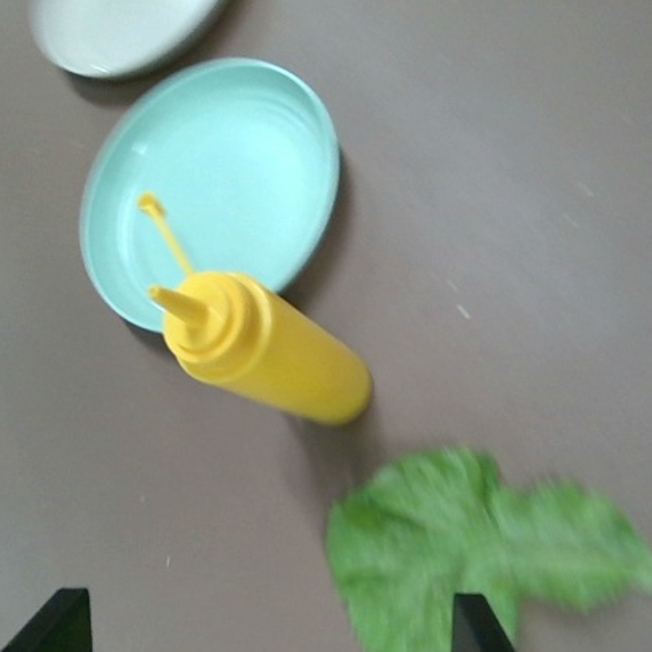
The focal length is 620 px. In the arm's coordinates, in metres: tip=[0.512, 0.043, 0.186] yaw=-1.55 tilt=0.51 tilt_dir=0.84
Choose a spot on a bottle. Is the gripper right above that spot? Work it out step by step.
Bottle: pixel (238, 338)
Going straight down, the gripper lands at: (425, 563)
Error right in the image ≈ -0.037 m
Error up in the image ≈ 0.091 m
Image right, in the arm's axes = (cos(yaw), sin(yaw)) = (cos(-1.55), sin(-1.55)) = (0.021, -1.000)
Image up, in the arm's axes = (-sin(yaw), cos(yaw)) = (1.000, 0.021)
Move = error right × image right + error up × image up = -0.037 × (0.021, -1.000) + 0.091 × (1.000, 0.021) = (0.090, 0.039) m
New position = tip + move = (0.512, 0.043) + (0.090, 0.039) = (0.602, 0.082) m
Length of the move = √(0.090² + 0.039²) = 0.098 m
Lined up (within 0.02 m)? 0.098 ≥ 0.02, so no
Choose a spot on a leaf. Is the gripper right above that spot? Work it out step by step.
Leaf: pixel (435, 530)
Going straight down, the gripper lands at: (425, 563)
Error right in the image ≈ 0.007 m
Error up in the image ≈ 0.018 m
Image right, in the arm's axes = (cos(yaw), sin(yaw)) = (cos(-1.55), sin(-1.55)) = (0.021, -1.000)
Image up, in the arm's axes = (-sin(yaw), cos(yaw)) = (1.000, 0.021)
Move = error right × image right + error up × image up = 0.007 × (0.021, -1.000) + 0.018 × (1.000, 0.021) = (0.018, -0.007) m
New position = tip + move = (0.512, 0.043) + (0.018, -0.007) = (0.530, 0.036) m
Length of the move = √(0.018² + (-0.007)²) = 0.019 m
Lined up (within 0.02 m)? 0.019 < 0.02, so yes
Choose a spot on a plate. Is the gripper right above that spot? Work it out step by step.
Plate: pixel (230, 141)
Going straight down, the gripper lands at: (425, 563)
Error right in the image ≈ -0.126 m
Error up in the image ≈ 0.290 m
Image right, in the arm's axes = (cos(yaw), sin(yaw)) = (cos(-1.55), sin(-1.55)) = (0.021, -1.000)
Image up, in the arm's axes = (-sin(yaw), cos(yaw)) = (1.000, 0.021)
Move = error right × image right + error up × image up = -0.126 × (0.021, -1.000) + 0.290 × (1.000, 0.021) = (0.287, 0.132) m
New position = tip + move = (0.512, 0.043) + (0.287, 0.132) = (0.799, 0.175) m
Length of the move = √(0.287² + 0.132²) = 0.316 m
Lined up (within 0.02 m)? 0.316 ≥ 0.02, so no
